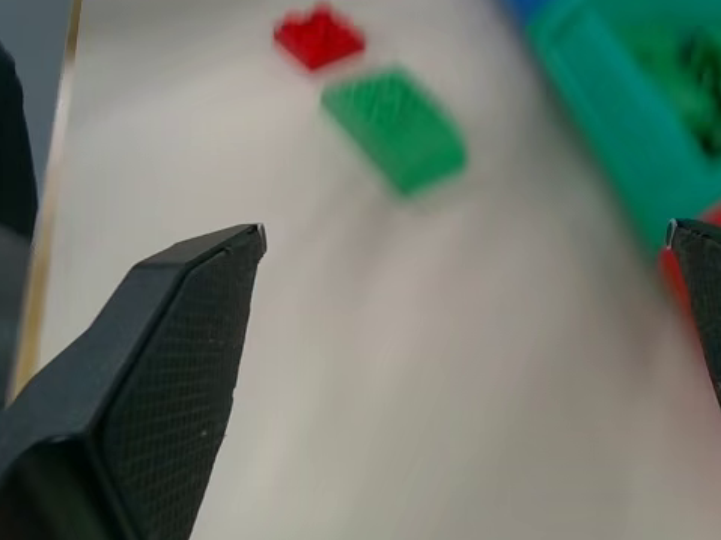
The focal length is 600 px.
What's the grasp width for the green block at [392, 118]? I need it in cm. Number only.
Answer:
3.6
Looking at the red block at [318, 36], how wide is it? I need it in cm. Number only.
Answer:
3.5
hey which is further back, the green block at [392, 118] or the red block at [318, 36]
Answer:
red block
